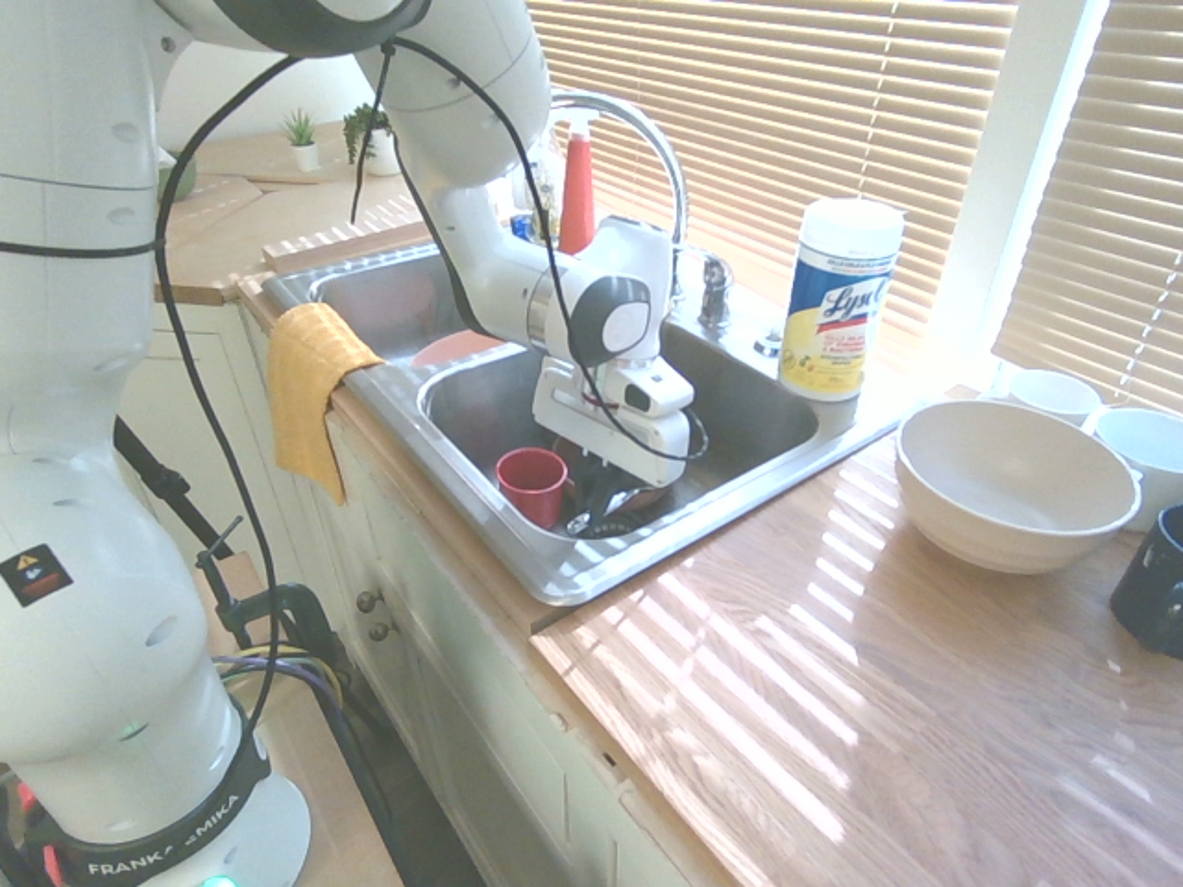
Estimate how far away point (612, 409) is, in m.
0.76
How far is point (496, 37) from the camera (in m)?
0.41
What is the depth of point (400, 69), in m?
0.41
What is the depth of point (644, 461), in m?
0.75
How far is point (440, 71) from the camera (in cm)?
41.1
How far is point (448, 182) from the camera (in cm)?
50.1
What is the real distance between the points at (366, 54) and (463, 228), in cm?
20.3
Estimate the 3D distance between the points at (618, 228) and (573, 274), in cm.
7.8
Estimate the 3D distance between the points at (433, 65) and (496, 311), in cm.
27.0
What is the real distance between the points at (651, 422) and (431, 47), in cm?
40.5
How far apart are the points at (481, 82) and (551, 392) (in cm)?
43.1
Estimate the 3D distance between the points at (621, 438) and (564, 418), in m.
0.09
